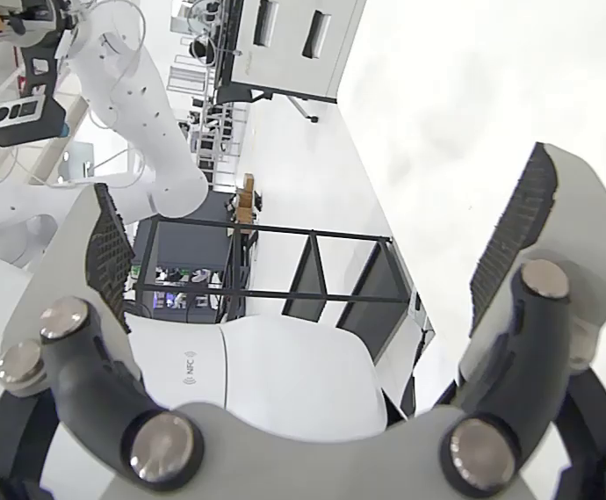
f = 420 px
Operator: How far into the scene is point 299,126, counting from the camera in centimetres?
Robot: 364.4
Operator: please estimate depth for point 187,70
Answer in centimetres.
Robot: 589.8
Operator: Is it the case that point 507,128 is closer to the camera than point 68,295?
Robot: no
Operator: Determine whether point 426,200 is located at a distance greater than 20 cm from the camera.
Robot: yes
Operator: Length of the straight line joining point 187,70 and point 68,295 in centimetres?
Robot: 658.0
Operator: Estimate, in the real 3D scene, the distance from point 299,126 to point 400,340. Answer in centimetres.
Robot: 233.3
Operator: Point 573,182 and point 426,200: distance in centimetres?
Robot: 41.6
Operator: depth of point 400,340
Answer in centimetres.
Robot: 188.5
